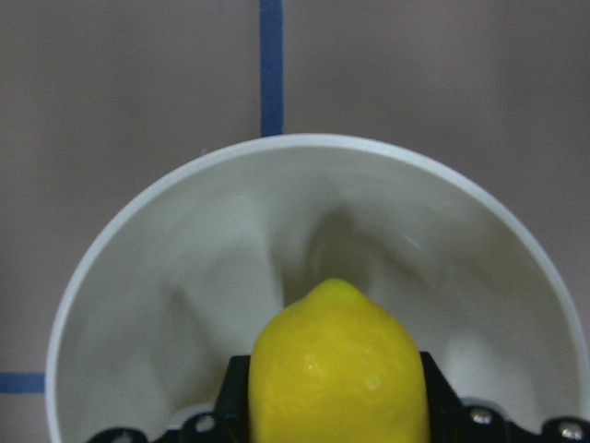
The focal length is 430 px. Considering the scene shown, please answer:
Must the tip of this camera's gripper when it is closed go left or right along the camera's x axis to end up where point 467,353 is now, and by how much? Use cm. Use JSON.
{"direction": "right", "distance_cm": 6.3}

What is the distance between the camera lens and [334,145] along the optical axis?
0.169 m

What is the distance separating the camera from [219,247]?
0.184 m

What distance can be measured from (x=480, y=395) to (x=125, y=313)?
0.502 ft

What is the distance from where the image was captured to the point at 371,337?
13.6cm

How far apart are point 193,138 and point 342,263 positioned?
85 mm

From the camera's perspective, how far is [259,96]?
0.186 m

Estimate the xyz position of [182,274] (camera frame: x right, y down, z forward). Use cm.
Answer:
(-4.8, 2.2, 17.9)

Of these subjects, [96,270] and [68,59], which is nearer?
[96,270]

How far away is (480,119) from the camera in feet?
0.597

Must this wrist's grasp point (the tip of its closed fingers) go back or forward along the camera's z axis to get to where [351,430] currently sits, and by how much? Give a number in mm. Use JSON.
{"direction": "back", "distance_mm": 32}

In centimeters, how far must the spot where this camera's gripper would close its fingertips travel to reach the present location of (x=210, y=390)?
6.3

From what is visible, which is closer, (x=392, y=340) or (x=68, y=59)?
(x=392, y=340)

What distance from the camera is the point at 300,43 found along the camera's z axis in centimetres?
18.4

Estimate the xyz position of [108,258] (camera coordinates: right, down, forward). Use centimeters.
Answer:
(-5.6, 1.1, 12.8)

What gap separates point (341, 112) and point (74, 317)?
0.127 m

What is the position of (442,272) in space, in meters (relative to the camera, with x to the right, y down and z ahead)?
(0.063, 0.022, 0.186)

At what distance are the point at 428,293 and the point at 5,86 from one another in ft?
0.686

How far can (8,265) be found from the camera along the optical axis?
19.6cm

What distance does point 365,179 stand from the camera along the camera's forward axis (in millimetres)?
179

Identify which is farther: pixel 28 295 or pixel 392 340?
pixel 28 295

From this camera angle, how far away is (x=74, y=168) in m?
0.192

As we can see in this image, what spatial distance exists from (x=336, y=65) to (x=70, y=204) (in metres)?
0.133

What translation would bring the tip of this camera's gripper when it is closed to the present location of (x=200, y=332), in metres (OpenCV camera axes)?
(-0.055, -0.008, 0.031)

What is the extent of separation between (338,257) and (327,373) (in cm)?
6.4
